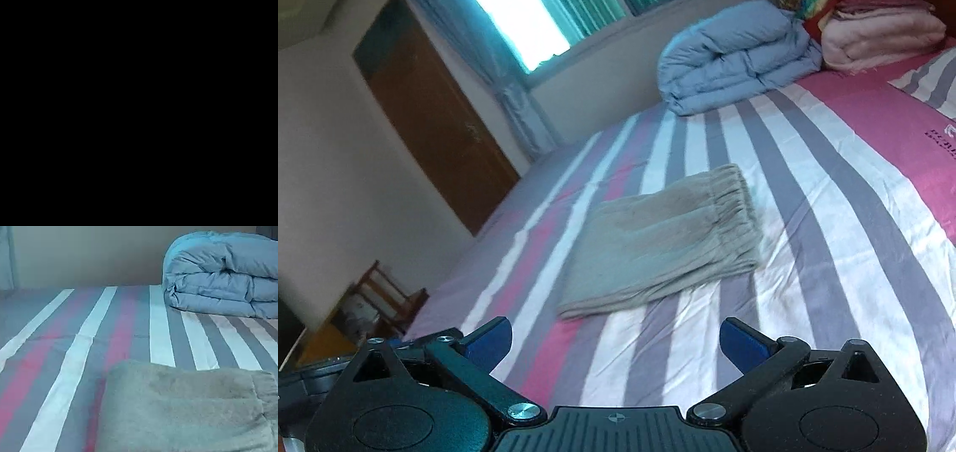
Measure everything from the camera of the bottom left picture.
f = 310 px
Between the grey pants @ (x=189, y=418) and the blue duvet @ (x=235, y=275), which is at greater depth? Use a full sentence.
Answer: Given the grey pants @ (x=189, y=418) and the blue duvet @ (x=235, y=275), the farther one from the lens is the blue duvet.
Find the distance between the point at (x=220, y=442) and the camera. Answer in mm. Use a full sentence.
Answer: From the lens, the point at (x=220, y=442) is about 426 millimeters away.
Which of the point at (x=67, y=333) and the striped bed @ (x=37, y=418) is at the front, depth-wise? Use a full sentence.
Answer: Comparing how far the point at (x=67, y=333) and the striped bed @ (x=37, y=418) are from the camera, the nearer is the striped bed @ (x=37, y=418).
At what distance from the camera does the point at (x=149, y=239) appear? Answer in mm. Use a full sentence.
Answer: Relative to the camera, the point at (x=149, y=239) sits at a depth of 1886 millimeters.
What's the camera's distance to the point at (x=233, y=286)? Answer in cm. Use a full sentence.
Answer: The point at (x=233, y=286) appears at a camera distance of 110.3 centimeters.
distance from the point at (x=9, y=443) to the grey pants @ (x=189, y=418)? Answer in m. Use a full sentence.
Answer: The direct distance between the point at (x=9, y=443) and the grey pants @ (x=189, y=418) works out to 0.289 meters.
